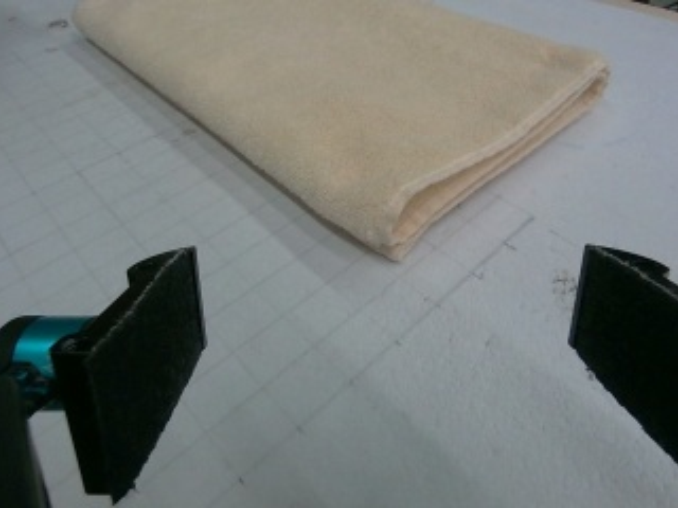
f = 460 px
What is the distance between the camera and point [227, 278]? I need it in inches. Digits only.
7.7
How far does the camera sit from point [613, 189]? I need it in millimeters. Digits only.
221
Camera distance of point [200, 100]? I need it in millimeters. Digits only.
256
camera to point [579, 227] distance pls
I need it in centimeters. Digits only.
20.5
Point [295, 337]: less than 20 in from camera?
Yep
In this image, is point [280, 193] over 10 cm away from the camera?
Yep
